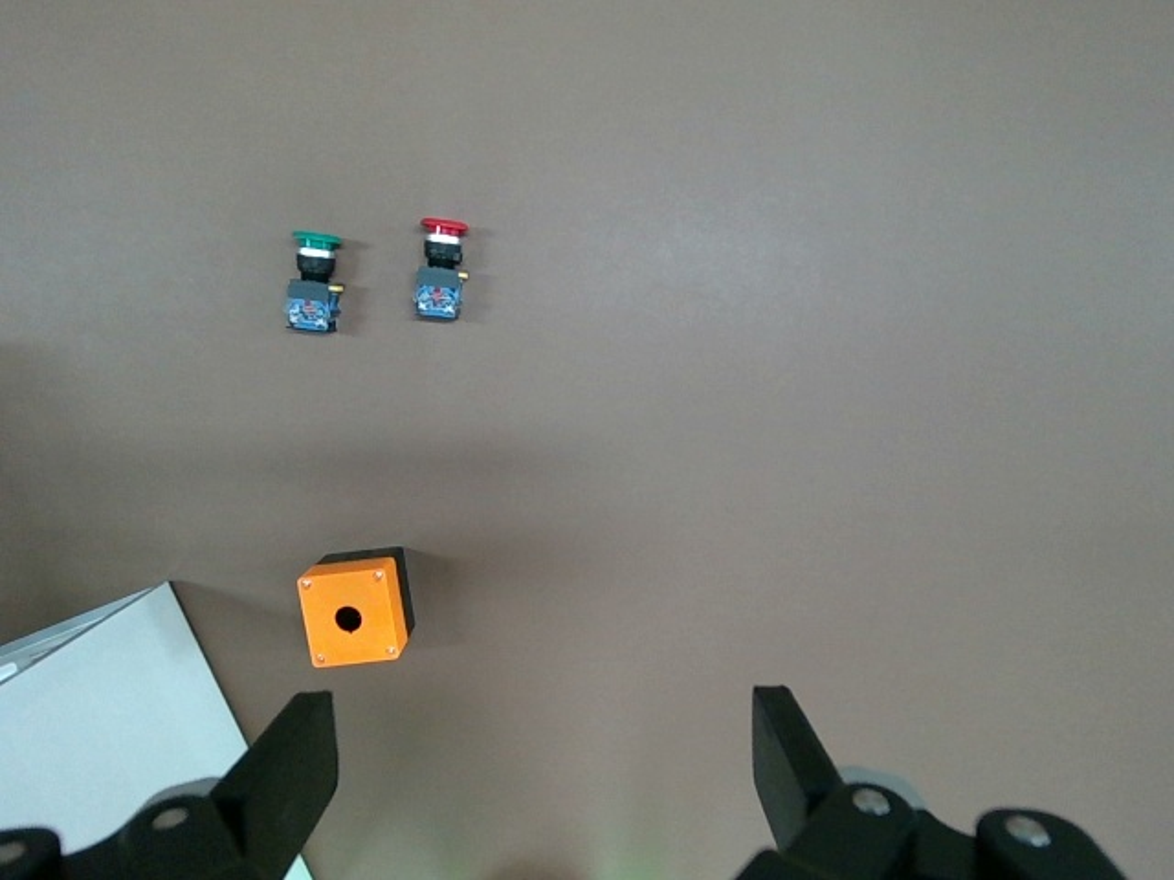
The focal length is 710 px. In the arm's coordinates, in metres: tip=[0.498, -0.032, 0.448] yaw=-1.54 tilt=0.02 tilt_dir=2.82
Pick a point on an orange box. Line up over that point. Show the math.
Orange box: pixel (356, 600)
Spot straight below the gripper: (577, 439)
Gap right in the image ≈ -0.179 m
Gap up in the image ≈ -0.119 m
Image right, in the arm's axes = (cos(yaw), sin(yaw)) = (cos(-1.54), sin(-1.54)) = (0.031, -1.000)
Image up, in the arm's axes = (-sin(yaw), cos(yaw)) = (1.000, 0.031)
Move = gap right × image right + gap up × image up = -0.179 × (0.031, -1.000) + (-0.119) × (1.000, 0.031) = (-0.125, 0.175) m
New position = tip + move = (0.498, -0.032) + (-0.125, 0.175) = (0.373, 0.143) m
Length of the move = √((-0.125)² + 0.175²) = 0.215 m
Lined up to begin with (within 0.02 m)? 0.215 ≥ 0.02, so no
